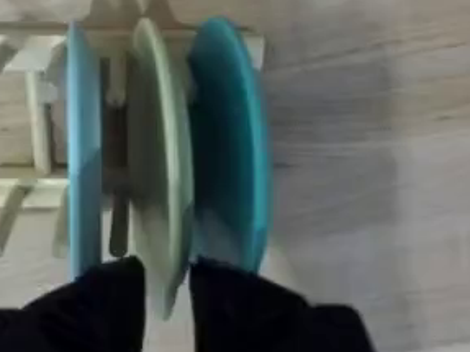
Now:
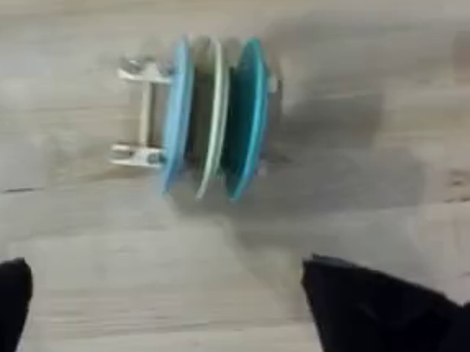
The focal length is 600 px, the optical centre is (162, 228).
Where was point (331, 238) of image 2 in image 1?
[341, 265]
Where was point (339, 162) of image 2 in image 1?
[362, 162]
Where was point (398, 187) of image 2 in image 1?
[450, 189]
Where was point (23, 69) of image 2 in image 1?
out of view
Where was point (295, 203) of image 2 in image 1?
[293, 226]
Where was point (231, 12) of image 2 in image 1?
out of view
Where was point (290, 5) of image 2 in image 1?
out of view
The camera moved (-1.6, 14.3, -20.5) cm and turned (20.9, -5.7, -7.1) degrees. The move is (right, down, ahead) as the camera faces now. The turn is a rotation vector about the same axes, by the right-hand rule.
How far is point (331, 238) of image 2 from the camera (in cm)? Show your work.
In image 1: (341, 265)
Lens distortion: small
Corrected for the turn = (341, 265) rotated by (-20.9, 5.7, 7.1) degrees = (410, 537)
Shift in y = 537 − 238 = 299 px
Pixels from centre = 537 − 228 = 309 px
Depth = (focal length × move down − pixels from centre × move ahead) ÷ shift = (600 × 14.3 − 309 × (-20.5)) ÷ 299 = (8580 − (-6334.5)) ÷ 299 = 14914.5 ÷ 299 = 49.9 cm
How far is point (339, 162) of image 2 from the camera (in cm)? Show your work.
In image 1: (362, 162)
Lens distortion: small
Corrected for the turn = (362, 162) rotated by (-20.9, 5.7, 7.1) degrees = (433, 418)
Shift in y = 418 − 162 = 256 px
Pixels from centre = 418 − 228 = 190 px
Depth = (focal length × move down − pixels from centre × move ahead) ÷ shift = (600 × 14.3 − 190 × (-20.5)) ÷ 256 = (8580 − (-3895)) ÷ 256 = 12475 ÷ 256 = 48.7 cm
